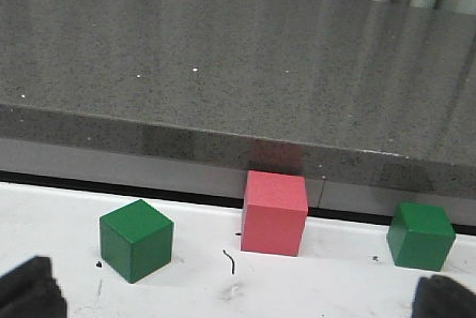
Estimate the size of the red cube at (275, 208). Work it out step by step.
True span ≈ 8.0 cm
Edges: (270, 252), (279, 175)
Span in the image = √((279 − 270)² + (252 − 175)²) = 78 px
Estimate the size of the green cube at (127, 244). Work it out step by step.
True span ≈ 7.6 cm
Edges: (102, 257), (171, 222)
Span in the image = √((171 − 102)² + (257 − 222)²) = 77 px
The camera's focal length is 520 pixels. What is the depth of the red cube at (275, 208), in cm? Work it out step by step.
Distance from the camera = focal length × true span / span in the image = 520 × 8.0 / 78 = 53.3 cm
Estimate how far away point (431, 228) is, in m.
0.53
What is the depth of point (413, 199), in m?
0.58
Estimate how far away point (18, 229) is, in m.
0.52
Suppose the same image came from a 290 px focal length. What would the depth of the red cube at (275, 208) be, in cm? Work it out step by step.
Distance from the camera = focal length × true span / span in the image = 290 × 8.0 / 78 = 29.7 cm
